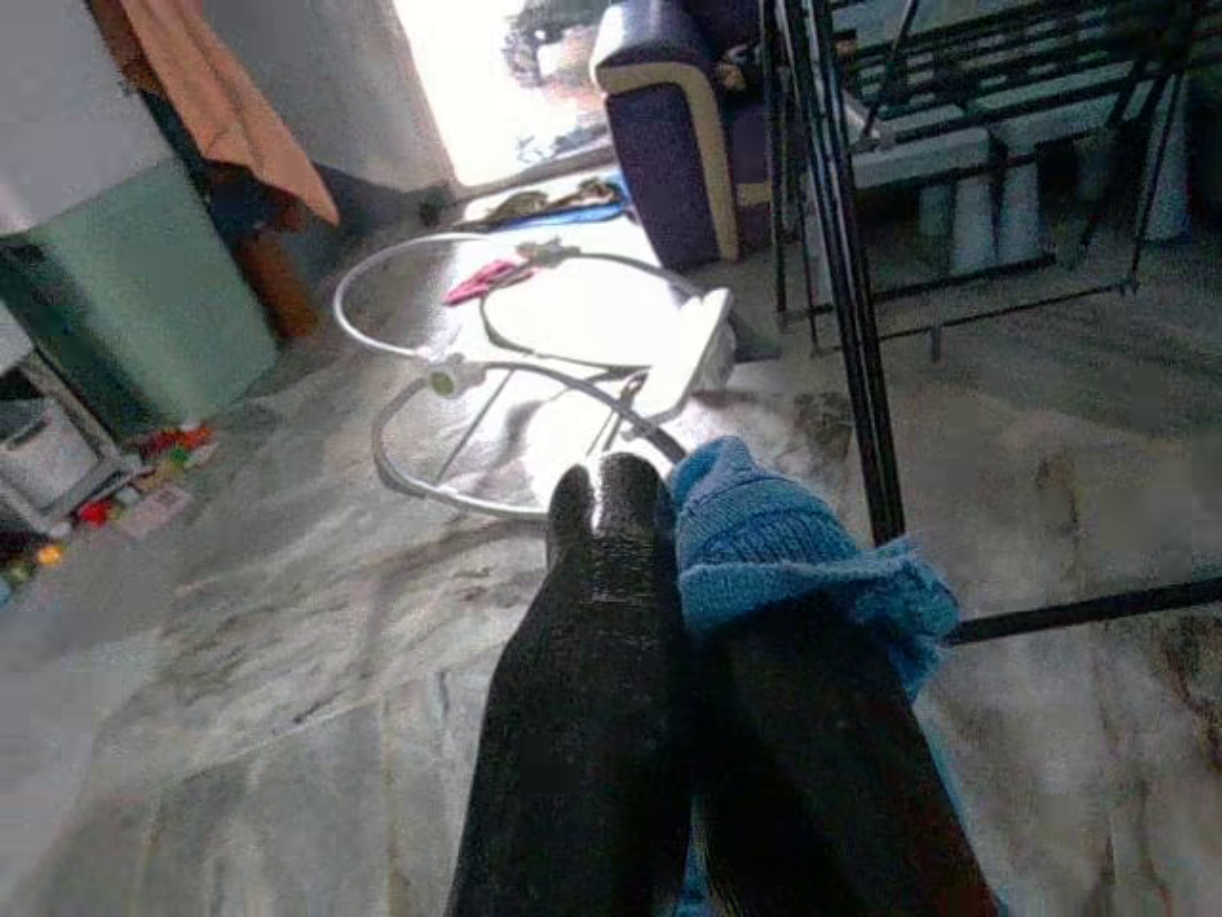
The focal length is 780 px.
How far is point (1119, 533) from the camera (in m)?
0.908
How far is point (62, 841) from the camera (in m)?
0.925
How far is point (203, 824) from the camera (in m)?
0.893
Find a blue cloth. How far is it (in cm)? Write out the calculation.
Location: (760, 543)
Edges: (676, 513), (933, 668)
Size in the image = √((933 - 676)² + (668 - 513)²) = 300 px
True size ≈ 2.7 cm
Depth = focal length · true size / size in the image = 780 · 2.7 / 300 = 7.0 cm
